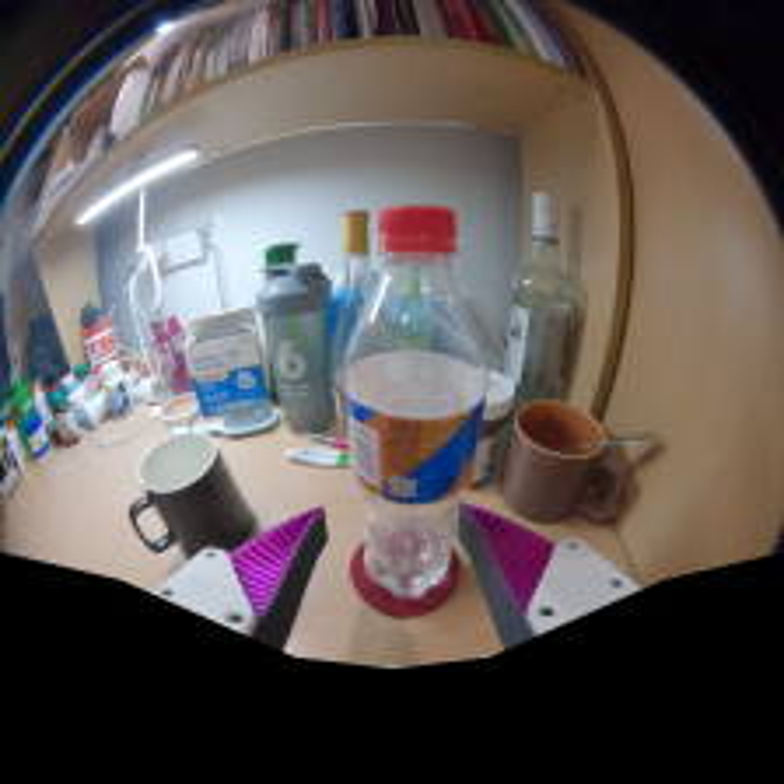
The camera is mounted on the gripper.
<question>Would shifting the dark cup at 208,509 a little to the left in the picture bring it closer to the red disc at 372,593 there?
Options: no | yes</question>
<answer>no</answer>
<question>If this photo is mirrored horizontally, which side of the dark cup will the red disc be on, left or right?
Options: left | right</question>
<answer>left</answer>
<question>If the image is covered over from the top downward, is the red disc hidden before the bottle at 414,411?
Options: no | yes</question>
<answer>no</answer>
